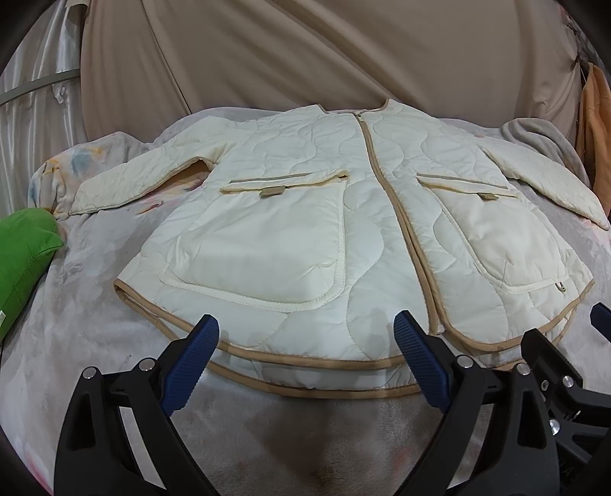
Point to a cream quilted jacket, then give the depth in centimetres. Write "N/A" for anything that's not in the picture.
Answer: [306, 213], 26 centimetres
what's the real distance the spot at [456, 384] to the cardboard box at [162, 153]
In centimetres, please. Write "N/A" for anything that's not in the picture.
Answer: N/A
